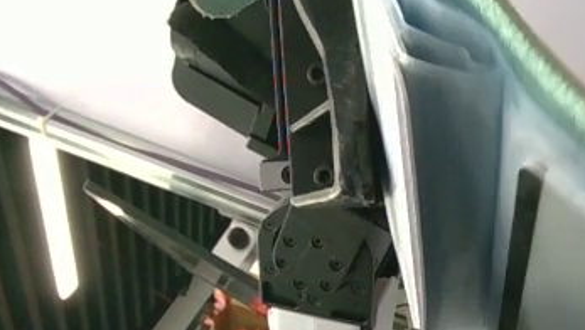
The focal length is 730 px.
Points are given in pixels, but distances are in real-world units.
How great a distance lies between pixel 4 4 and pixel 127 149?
177 mm

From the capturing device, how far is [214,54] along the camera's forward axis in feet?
1.026

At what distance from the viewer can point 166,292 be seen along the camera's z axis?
464.6cm

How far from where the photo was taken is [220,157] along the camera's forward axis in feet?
2.662

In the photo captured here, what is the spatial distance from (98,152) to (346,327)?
0.559m

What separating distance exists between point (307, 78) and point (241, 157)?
0.581 meters

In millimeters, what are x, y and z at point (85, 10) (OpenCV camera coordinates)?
(-191, -143, 769)

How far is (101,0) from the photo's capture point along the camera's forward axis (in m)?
0.752

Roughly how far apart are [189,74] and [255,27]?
43 millimetres

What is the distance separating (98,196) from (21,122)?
0.211 meters

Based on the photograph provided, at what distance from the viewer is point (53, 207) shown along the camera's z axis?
3.261 m

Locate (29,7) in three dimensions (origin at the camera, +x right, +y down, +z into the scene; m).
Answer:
(-0.249, -0.149, 0.795)

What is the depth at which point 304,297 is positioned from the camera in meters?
0.337

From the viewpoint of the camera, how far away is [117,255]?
4.010m

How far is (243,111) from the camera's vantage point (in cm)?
33.1

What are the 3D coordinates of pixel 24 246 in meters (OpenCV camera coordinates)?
(-1.092, 0.353, 3.275)

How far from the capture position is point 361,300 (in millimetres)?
328
